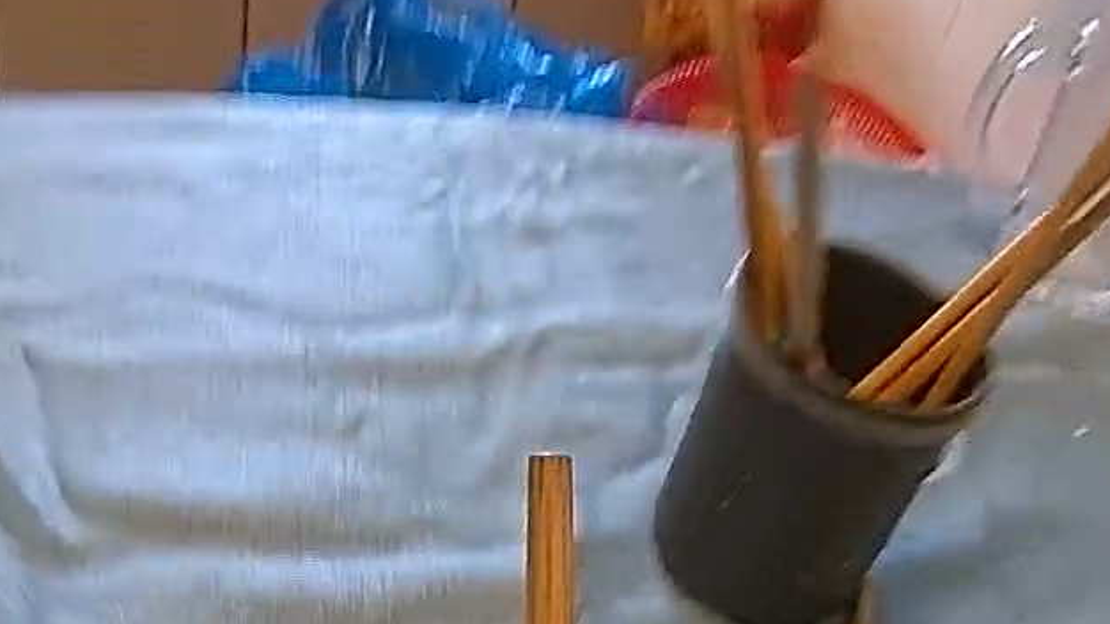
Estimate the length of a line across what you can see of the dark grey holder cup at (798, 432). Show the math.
Real size ≈ 12.3 cm
Edge pixels: (691, 596), (904, 271)
Apparent size = sqrt((904 - 691)^2 + (596 - 271)^2) = 389 px
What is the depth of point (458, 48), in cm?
84.2
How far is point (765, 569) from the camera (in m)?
0.33
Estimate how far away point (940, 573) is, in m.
0.38
